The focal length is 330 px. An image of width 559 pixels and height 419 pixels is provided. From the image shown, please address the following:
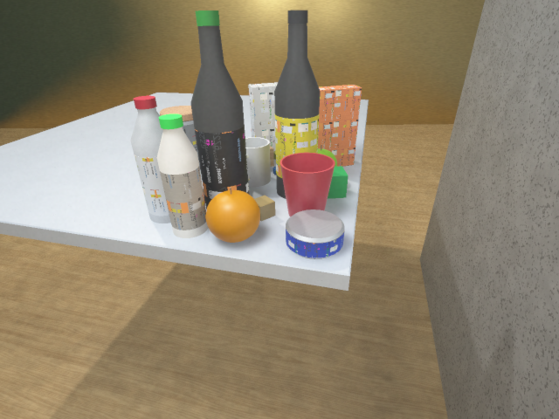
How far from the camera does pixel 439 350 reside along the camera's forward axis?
1.157 meters

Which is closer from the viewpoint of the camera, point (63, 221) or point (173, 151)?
point (173, 151)

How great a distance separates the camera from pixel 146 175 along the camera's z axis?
19.73 inches

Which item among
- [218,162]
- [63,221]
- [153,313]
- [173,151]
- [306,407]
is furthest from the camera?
[153,313]

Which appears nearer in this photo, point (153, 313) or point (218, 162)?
point (218, 162)

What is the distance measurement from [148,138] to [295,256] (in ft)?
0.894

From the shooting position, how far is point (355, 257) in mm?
1677

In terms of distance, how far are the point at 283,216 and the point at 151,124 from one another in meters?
0.249

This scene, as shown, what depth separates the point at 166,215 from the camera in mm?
536

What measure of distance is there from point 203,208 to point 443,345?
1.034 metres

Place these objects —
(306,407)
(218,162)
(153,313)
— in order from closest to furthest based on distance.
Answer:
(218,162)
(306,407)
(153,313)

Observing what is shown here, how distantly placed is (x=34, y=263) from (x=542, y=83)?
2.131 metres

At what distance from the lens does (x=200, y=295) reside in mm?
1466

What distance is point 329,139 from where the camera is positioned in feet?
2.285

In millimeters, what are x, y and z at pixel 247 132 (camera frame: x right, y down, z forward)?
(-95, -231, 979)

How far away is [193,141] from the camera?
0.635 m

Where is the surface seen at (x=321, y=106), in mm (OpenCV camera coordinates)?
(85, -206, 657)

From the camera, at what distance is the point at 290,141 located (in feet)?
1.809

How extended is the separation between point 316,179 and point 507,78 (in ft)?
2.315

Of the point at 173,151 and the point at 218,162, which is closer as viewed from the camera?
the point at 173,151

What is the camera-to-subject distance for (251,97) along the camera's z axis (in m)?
0.736

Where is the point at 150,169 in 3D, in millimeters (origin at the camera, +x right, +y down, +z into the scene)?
(-194, -60, 495)

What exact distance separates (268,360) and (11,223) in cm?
91.4
